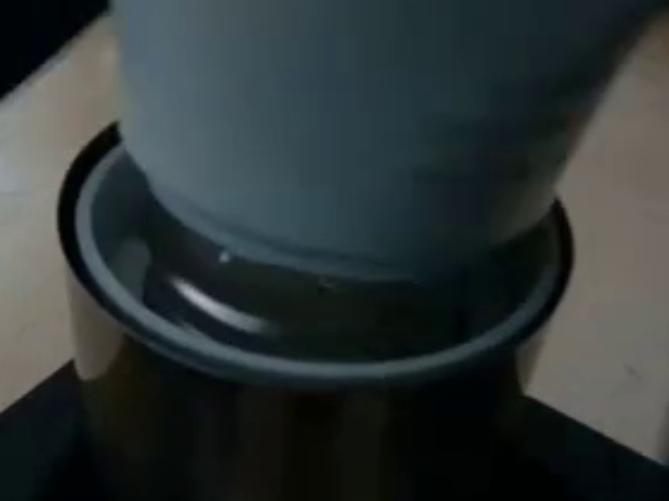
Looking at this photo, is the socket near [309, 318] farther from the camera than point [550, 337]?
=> no
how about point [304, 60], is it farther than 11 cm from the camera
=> no
